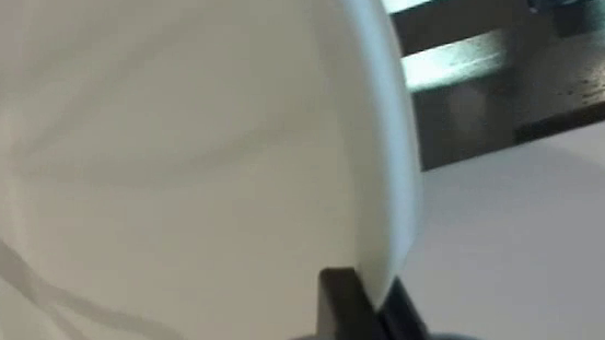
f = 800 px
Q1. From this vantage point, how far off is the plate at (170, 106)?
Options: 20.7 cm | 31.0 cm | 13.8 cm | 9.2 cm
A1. 20.7 cm

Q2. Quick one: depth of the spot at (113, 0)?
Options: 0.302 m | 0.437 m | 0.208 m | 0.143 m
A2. 0.208 m

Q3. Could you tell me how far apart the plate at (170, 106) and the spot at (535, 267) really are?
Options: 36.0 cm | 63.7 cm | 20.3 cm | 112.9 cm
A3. 20.3 cm

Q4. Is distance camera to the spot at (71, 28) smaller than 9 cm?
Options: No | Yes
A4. No

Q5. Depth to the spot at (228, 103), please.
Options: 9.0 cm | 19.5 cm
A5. 19.5 cm

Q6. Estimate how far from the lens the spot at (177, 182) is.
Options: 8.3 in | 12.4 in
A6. 8.3 in

